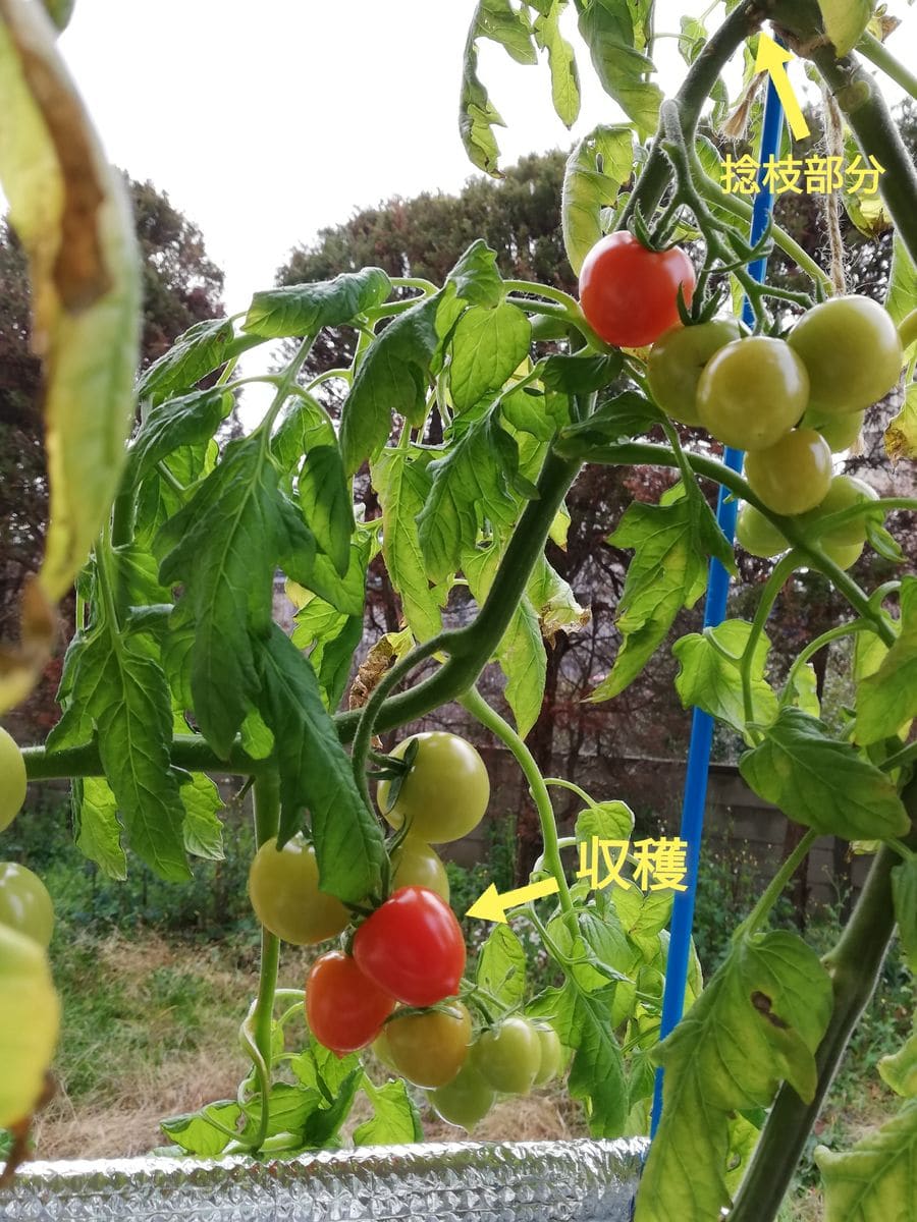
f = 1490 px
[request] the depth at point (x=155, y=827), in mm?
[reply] That's 509 mm.
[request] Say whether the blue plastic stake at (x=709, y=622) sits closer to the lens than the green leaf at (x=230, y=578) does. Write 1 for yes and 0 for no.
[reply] 0
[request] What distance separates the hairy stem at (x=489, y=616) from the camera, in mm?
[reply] It's 565 mm away.
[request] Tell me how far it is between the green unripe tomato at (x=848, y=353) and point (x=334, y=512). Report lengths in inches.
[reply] Roughly 7.0 in.
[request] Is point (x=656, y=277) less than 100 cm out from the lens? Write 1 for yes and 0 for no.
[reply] 1
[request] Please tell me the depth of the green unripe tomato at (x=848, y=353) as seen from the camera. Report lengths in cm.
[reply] It's about 47.4 cm away.
